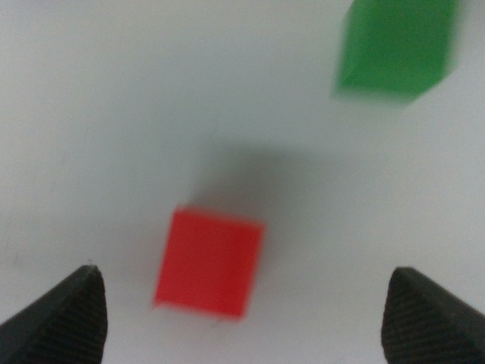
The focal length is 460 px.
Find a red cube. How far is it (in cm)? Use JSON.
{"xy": [205, 281], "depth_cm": 22.6}
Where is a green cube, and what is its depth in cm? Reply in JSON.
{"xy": [401, 29], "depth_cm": 23.0}
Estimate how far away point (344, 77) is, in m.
0.274
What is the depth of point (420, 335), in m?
0.099
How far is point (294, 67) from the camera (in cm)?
29.3
